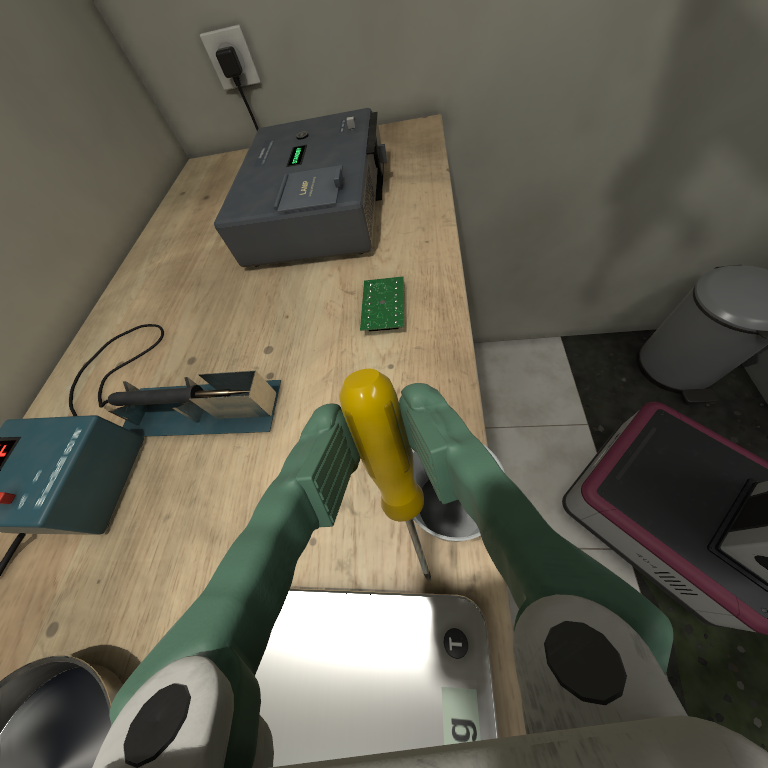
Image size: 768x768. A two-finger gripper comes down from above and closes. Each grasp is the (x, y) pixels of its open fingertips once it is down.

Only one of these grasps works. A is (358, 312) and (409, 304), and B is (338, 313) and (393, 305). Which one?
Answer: A

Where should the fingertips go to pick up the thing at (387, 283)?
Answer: [[356, 311], [412, 306]]

